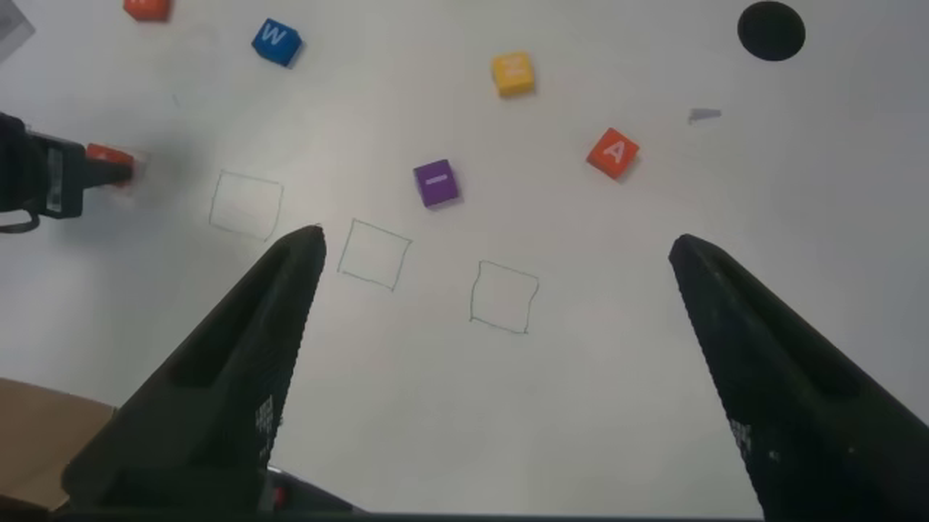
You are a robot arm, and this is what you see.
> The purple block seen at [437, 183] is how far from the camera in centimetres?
Somewhere near 38.0 centimetres.
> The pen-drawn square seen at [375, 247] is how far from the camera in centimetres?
Somewhere near 38.8 centimetres.
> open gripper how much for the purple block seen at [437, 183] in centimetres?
Best guess: 2.8 centimetres.
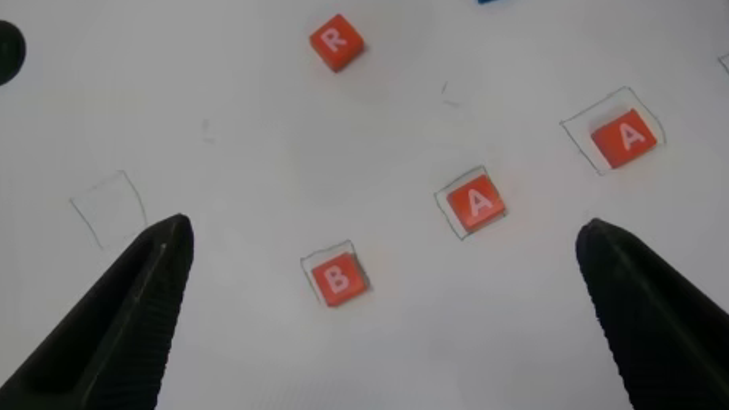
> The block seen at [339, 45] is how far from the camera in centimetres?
Somewhere near 38.0 centimetres.
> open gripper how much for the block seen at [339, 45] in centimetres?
Best guess: 3.3 centimetres.
